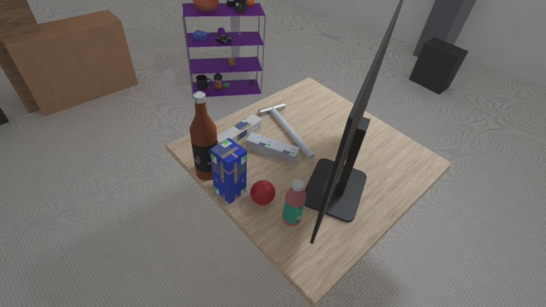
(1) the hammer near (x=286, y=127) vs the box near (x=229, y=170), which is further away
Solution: The hammer.
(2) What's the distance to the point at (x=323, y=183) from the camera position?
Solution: 102.6cm.
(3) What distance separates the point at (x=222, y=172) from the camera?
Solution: 87.9cm.
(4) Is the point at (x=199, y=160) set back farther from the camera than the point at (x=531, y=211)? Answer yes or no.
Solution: No.
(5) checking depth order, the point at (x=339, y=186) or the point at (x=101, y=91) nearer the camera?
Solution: The point at (x=339, y=186).
